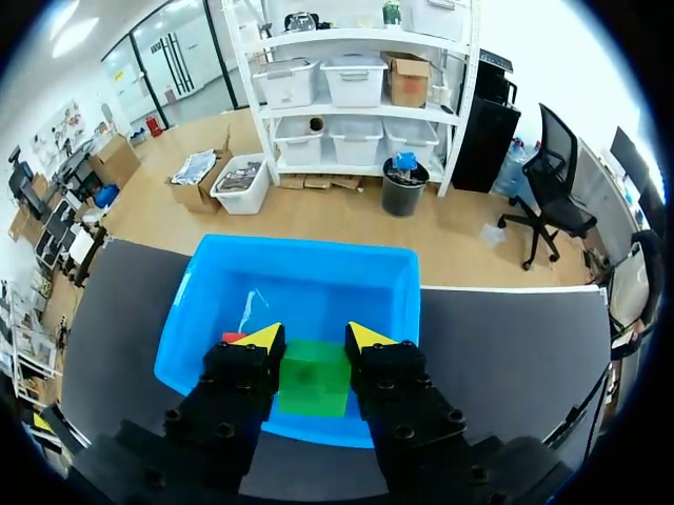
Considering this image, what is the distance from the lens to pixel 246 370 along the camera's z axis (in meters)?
0.072

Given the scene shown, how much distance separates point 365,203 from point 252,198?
67.7 centimetres

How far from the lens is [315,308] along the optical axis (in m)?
0.236

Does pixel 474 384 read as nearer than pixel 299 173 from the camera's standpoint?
Yes

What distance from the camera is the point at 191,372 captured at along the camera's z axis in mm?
184

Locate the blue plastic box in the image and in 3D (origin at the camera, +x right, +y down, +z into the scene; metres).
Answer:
(316, 289), at (-0.010, 0.049, 0.248)

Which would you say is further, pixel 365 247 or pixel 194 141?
pixel 194 141

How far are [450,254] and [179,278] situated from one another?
1171mm

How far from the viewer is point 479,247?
104.9cm

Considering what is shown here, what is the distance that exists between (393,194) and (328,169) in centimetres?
43.4

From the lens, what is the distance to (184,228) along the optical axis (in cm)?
133.2

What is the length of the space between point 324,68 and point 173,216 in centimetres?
145.4

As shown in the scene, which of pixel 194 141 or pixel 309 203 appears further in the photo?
pixel 194 141

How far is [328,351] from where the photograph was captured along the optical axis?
0.341ft

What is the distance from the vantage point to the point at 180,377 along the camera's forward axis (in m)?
0.164

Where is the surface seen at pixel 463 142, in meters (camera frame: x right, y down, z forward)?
(0.847, -0.632, 1.058)

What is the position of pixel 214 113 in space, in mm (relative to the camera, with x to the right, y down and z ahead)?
(-1667, -2009, 2620)

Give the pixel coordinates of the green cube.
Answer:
[314,381]

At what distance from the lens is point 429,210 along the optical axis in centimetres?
122.3
